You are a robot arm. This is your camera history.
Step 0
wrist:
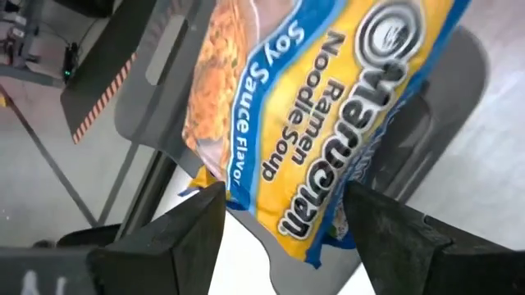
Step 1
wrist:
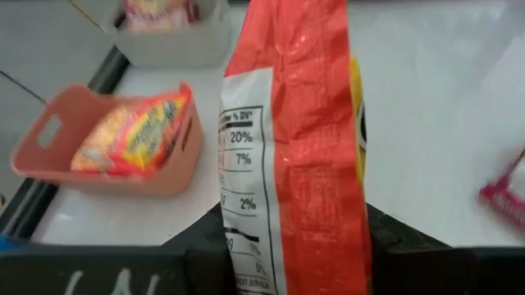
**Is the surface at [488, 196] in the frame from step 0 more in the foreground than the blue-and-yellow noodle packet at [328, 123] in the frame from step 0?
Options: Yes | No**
No

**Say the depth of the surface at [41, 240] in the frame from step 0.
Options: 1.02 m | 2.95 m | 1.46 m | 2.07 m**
2.07 m

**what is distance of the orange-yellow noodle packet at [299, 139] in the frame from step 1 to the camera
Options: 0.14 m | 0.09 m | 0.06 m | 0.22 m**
0.06 m

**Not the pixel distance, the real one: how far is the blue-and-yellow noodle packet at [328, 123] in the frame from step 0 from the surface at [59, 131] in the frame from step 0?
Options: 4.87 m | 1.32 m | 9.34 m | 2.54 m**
2.54 m

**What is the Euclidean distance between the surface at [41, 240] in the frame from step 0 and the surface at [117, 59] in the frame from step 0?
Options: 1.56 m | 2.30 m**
1.56 m

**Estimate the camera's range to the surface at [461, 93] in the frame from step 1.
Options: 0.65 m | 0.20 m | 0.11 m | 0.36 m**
0.36 m

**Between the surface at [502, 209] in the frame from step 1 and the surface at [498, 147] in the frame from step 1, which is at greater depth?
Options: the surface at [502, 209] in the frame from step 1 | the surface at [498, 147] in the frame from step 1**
the surface at [498, 147] in the frame from step 1

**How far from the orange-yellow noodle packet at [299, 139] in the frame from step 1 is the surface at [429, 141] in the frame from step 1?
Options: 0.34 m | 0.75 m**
0.34 m

